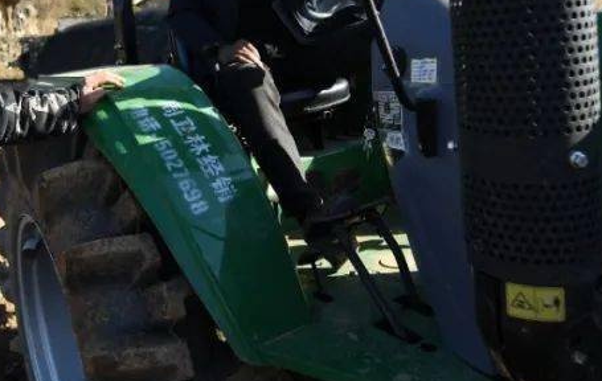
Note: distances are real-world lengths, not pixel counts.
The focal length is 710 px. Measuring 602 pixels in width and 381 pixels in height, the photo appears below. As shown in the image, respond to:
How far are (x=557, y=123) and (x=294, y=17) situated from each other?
1.31 m

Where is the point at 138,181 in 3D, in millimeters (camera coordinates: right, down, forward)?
(-392, -20, 1666)

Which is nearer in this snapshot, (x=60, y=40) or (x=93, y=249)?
(x=93, y=249)

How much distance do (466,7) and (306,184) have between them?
994 millimetres

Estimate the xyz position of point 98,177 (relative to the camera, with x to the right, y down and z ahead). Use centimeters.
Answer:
(-53, -3, 181)

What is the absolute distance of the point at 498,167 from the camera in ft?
3.64

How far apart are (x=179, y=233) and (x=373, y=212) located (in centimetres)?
55

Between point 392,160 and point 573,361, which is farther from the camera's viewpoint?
point 392,160

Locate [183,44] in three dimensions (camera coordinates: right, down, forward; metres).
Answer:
(-0.42, -0.52, 2.45)

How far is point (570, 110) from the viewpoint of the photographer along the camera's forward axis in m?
1.07

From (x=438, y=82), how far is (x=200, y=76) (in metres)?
1.11

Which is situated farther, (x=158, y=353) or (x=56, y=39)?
(x=56, y=39)

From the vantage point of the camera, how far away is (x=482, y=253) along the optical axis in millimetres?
1174

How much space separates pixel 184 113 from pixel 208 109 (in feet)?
0.26

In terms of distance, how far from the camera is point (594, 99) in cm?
109

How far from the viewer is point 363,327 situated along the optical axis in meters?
1.68

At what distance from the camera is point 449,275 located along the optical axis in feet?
5.12

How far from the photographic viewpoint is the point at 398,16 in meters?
1.58

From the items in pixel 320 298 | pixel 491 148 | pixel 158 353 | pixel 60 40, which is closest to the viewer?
pixel 491 148

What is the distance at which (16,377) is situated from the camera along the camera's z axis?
2.89 meters

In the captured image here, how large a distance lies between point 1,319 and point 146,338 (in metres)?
1.93

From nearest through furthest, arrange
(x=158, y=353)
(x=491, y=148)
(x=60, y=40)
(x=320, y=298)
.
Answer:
(x=491, y=148) → (x=158, y=353) → (x=320, y=298) → (x=60, y=40)

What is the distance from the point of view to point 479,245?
1174mm
